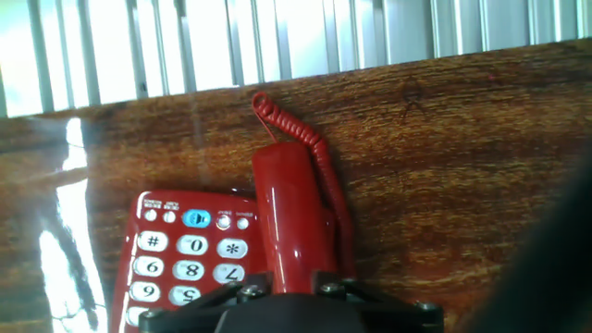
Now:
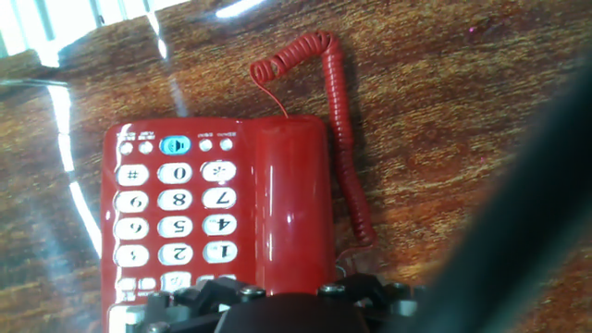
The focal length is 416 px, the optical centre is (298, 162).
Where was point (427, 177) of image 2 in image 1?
[419, 274]
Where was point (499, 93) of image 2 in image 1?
[493, 209]
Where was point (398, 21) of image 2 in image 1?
[411, 132]
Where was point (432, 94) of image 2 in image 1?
[433, 201]
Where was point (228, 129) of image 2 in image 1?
[245, 210]
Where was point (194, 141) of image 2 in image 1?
[214, 217]
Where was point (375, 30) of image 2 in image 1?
[389, 137]
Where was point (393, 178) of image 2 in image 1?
[388, 271]
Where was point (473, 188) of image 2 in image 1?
[458, 290]
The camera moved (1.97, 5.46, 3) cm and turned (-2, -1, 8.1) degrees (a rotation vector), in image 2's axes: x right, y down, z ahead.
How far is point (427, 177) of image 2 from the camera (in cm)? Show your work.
In image 1: (419, 274)
Lens distortion: small
Without the rotation = (419, 274) rotated by (2, 1, -8.1) degrees = (439, 241)
Shift in y = 241 - 177 = 64 px
Pixels from centre = 241 - 162 = 79 px
Depth = (focal length · move down - pixels from centre · move ahead) / shift = (416 · 5.46 - 79 · 3) / 64 = (2271.36 - 237) / 64 = 2034.36 / 64 = 31.8 cm
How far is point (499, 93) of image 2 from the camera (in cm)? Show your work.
In image 1: (493, 209)
Lens distortion: small
Without the rotation = (493, 209) rotated by (2, 1, -8.1) degrees = (505, 166)
Shift in y = 166 - 93 = 73 px
Pixels from centre = 166 - 162 = 4 px
Depth = (focal length · move down - pixels from centre · move ahead) / shift = (416 · 5.46 - 4 · 3) / 73 = (2271.36 - 12) / 73 = 2259.36 / 73 = 31.0 cm
